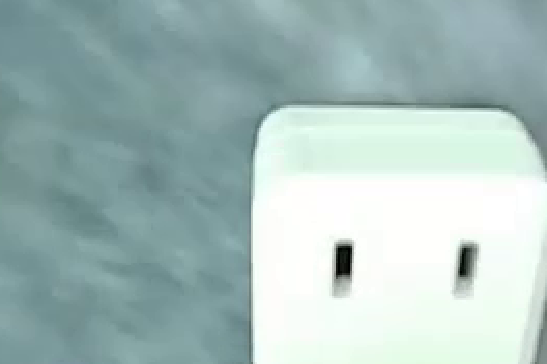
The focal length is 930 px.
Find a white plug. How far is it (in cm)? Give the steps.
Pixel: (407, 222)
Endpoints: (254, 321), (539, 326)
Apparent span = sqrt((539 - 254)^2 + (326 - 321)^2) = 285 px
Actual span ≈ 3.0 cm
Distance = focal length * actual span / apparent span = 930 * 3.0 / 285 = 9.8 cm
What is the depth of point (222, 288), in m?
0.112
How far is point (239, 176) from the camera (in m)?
0.103
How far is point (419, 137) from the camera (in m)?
0.095
